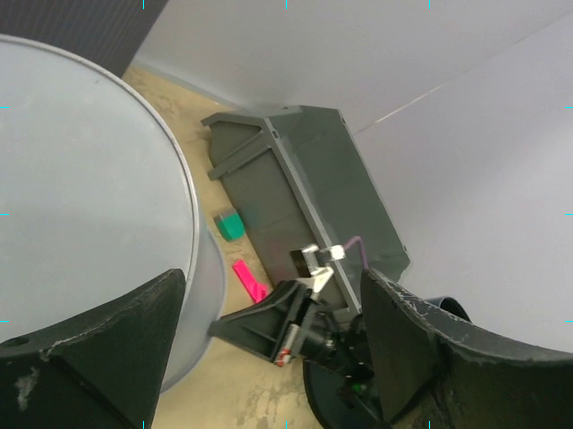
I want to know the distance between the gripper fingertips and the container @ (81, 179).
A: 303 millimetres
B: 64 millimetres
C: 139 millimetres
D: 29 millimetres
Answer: C: 139 millimetres
